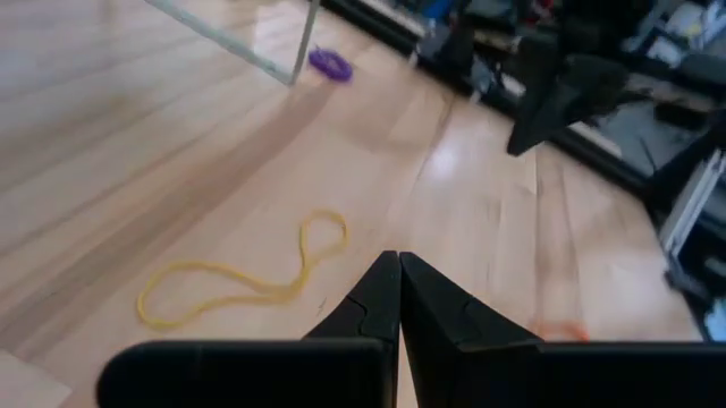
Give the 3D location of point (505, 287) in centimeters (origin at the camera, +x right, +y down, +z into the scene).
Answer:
(11.4, 6.6, 30.1)

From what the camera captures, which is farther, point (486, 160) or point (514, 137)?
point (486, 160)

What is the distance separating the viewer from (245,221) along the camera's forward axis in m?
0.241

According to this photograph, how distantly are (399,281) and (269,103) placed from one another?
0.965 feet

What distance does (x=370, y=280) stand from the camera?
8.4cm

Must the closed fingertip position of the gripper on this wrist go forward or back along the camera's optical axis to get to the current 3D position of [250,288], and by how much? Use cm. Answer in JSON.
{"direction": "forward", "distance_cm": 10.2}

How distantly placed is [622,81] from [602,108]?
0.024 meters

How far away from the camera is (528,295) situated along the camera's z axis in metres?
0.306

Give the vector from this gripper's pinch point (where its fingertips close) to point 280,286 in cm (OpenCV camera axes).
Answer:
(-6.1, 2.8, 11.1)

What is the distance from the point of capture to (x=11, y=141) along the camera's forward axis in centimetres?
21.2

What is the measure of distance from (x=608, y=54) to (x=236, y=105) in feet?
0.938

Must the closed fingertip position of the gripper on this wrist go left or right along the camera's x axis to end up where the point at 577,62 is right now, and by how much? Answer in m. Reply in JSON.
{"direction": "right", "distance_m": 0.132}

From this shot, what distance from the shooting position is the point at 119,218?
0.681 ft

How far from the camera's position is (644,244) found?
46.4cm

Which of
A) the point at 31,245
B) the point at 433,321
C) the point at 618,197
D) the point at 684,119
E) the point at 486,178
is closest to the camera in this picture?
the point at 433,321

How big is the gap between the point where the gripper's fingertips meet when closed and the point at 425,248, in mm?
188

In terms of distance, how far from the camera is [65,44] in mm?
283

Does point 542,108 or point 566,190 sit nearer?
point 542,108

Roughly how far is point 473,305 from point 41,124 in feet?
0.929

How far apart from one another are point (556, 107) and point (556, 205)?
217 mm

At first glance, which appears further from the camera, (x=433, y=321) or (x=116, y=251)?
(x=116, y=251)

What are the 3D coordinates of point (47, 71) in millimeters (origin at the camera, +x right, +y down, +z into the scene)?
(-226, -96, 258)

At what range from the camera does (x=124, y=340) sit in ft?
0.554

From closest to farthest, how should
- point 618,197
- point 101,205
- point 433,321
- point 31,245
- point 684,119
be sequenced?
point 433,321, point 31,245, point 101,205, point 684,119, point 618,197

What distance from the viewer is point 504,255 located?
12.96 inches

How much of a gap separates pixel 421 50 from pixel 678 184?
1.387 feet

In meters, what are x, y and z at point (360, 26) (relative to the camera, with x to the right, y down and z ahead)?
(-0.009, -0.277, 0.559)
